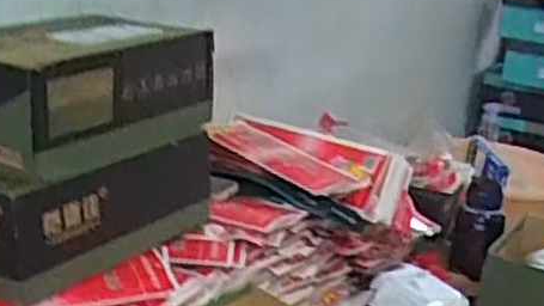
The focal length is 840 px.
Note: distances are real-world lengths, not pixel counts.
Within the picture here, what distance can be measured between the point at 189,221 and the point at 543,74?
178.3cm

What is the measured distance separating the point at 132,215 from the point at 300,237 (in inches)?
10.79

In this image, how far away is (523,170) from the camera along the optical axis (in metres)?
2.026

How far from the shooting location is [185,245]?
1055mm

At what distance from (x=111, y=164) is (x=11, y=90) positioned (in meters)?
0.165

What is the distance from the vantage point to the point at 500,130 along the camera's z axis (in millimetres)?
2609

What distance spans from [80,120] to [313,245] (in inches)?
17.64

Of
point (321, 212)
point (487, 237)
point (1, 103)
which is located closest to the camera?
point (1, 103)

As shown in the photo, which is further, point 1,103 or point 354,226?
point 354,226

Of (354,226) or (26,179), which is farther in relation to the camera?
(354,226)

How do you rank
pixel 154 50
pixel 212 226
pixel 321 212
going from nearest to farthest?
pixel 154 50 → pixel 212 226 → pixel 321 212

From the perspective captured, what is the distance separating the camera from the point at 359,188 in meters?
1.310

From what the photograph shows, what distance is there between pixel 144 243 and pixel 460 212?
73.3 centimetres

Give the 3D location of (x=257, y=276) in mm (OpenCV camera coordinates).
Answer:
(-19, 165, 1121)

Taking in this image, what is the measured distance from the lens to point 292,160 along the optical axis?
4.278 feet

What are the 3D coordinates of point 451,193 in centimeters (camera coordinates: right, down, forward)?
(34.2, 7.7, 160.8)

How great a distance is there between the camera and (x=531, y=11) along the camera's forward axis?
8.837 ft

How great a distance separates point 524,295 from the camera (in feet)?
4.489

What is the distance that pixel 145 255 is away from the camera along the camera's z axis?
994 mm

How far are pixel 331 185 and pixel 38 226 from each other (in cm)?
51.3

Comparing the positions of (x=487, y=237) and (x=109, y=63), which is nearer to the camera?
(x=109, y=63)

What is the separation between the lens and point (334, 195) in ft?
4.119

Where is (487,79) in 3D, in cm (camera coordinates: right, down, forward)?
(62.5, -21.4, 245.0)
